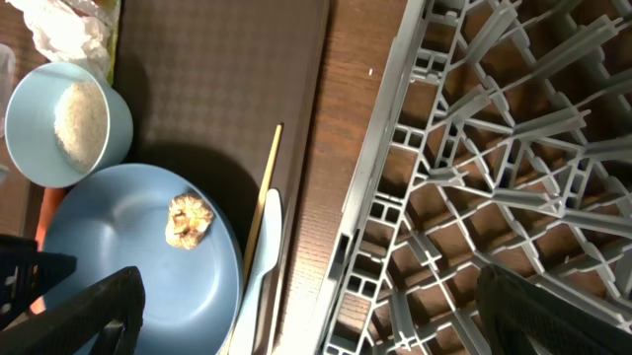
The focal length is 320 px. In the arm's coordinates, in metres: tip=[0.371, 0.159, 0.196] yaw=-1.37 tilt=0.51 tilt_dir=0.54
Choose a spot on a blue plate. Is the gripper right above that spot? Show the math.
Blue plate: pixel (106, 231)
Where the gripper would land: (345, 240)
Offset right in the picture ≈ -0.253 m
Offset up in the picture ≈ -0.012 m (measured in the arm's xy plane; from this camera angle, the point appears above the landing spot)
Picture right, in the arm's axes = (cos(yaw), sin(yaw)) = (cos(-1.37), sin(-1.37)) = (0.199, -0.980)
Picture up, in the arm's axes = (-sin(yaw), cos(yaw)) = (0.980, 0.199)
Move = offset right * picture right + offset up * picture up = -0.253 * (0.199, -0.980) + (-0.012) * (0.980, 0.199) = (-0.062, 0.246) m
Goal = tip + move = (0.371, 0.159) + (-0.062, 0.246) = (0.309, 0.405) m
Distance to move = sqrt((-0.062)^2 + 0.246^2) = 0.254 m
Lined up (within 0.02 m)? 0.254 >= 0.02, so no
